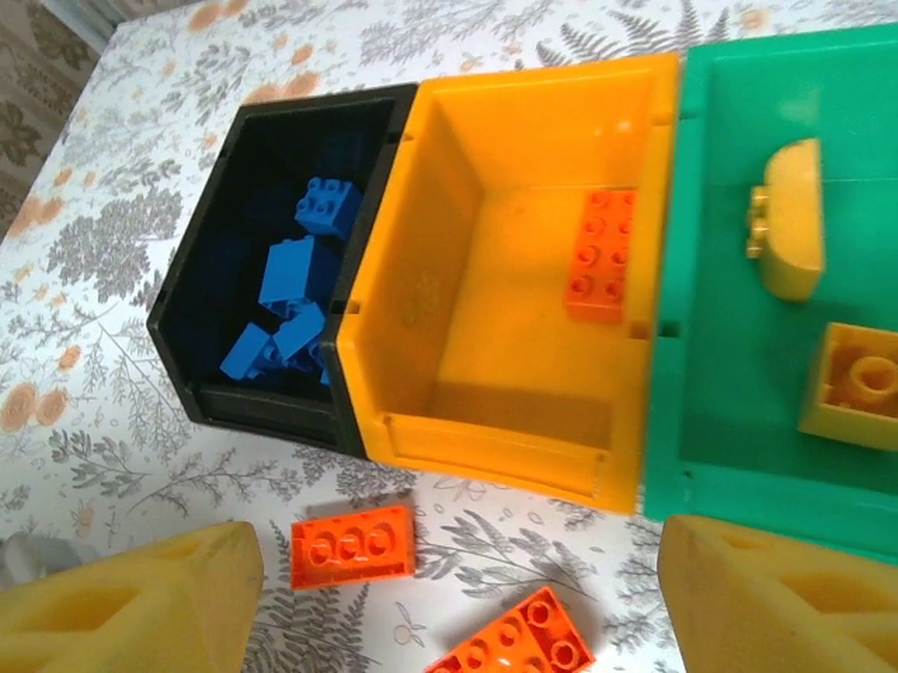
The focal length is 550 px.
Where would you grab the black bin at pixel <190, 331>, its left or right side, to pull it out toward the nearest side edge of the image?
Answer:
Left.
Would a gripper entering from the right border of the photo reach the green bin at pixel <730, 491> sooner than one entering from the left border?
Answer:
Yes.
